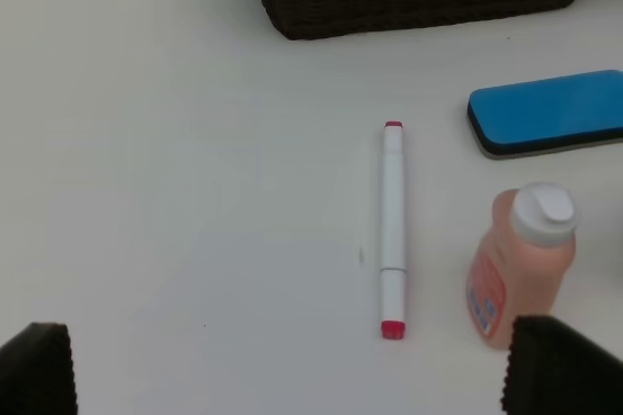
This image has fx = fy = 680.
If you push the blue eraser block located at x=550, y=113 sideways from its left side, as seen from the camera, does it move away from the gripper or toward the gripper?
away from the gripper
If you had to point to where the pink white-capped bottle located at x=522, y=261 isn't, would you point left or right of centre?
left
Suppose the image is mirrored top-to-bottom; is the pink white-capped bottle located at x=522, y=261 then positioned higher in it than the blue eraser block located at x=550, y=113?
yes
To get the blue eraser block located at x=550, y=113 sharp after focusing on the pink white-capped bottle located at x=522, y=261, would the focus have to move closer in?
no
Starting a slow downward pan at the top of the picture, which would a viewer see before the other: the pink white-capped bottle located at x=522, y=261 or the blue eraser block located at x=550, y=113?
the blue eraser block
